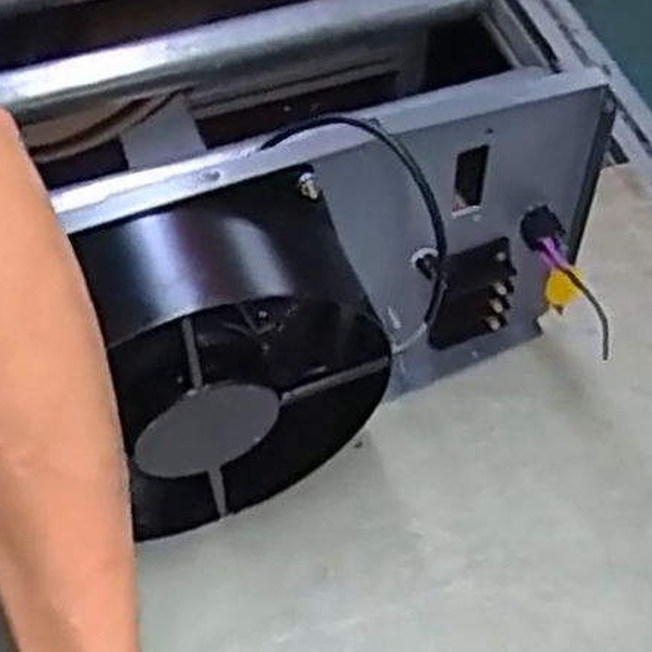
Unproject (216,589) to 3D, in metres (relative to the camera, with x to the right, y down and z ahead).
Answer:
(-0.065, 0.157, 0.654)

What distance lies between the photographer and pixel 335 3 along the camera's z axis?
1008 mm

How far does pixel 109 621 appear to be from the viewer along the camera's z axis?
409mm

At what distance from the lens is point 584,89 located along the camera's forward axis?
0.55m

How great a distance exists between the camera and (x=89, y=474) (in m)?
0.39

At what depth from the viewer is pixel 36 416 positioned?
380 mm

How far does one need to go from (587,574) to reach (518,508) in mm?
59

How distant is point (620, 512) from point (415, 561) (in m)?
0.13

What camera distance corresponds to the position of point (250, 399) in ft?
1.78

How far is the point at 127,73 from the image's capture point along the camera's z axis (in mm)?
963

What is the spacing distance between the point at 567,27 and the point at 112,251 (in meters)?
0.60

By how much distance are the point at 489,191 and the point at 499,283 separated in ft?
0.20

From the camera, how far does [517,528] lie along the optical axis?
67.6 centimetres

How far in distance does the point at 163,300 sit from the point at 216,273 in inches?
1.14

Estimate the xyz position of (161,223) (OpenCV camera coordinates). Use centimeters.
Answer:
(-7.6, -4.8, 50.5)

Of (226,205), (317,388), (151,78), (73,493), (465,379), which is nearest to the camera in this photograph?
(73,493)

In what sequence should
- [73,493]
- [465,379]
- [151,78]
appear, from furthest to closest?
[151,78] → [465,379] → [73,493]

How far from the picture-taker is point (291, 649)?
0.64 m

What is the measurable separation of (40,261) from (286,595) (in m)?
0.34

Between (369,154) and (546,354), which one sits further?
(546,354)

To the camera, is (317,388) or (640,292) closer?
(317,388)

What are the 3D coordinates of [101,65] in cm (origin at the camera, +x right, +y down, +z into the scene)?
(-19.7, -22.9, 95.5)
